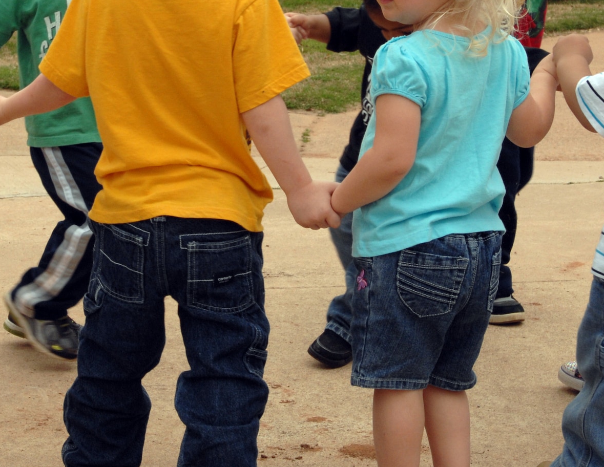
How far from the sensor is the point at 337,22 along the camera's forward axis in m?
3.43

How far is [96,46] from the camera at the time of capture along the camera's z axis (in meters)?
2.40

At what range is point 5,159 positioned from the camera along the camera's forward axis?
624 cm

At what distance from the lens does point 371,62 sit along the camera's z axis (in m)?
3.42

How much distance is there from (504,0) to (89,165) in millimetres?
1532

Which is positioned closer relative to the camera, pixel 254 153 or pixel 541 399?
pixel 541 399

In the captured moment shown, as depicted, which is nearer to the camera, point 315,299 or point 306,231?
point 315,299

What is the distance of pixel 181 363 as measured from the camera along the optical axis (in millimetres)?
3604

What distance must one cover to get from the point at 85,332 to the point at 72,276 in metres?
0.93

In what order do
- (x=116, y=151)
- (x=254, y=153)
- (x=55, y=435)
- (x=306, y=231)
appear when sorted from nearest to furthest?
(x=116, y=151)
(x=55, y=435)
(x=306, y=231)
(x=254, y=153)

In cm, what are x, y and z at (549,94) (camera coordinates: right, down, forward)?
(58, -32, 259)

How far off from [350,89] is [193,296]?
593cm

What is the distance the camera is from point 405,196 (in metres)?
2.42

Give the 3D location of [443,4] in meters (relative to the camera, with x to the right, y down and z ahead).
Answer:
(0.31, -0.51, 2.44)

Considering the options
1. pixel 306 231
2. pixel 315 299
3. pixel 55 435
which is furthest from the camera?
pixel 306 231

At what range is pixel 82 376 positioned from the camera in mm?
2589

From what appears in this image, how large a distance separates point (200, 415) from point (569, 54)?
119cm

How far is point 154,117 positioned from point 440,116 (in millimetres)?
620

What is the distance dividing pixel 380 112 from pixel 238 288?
498 millimetres

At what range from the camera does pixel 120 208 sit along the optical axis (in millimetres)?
2446

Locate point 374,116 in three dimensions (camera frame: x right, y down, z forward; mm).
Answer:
(158, -256, 2421)

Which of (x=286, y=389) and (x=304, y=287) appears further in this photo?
(x=304, y=287)

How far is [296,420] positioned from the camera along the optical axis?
3.19 meters
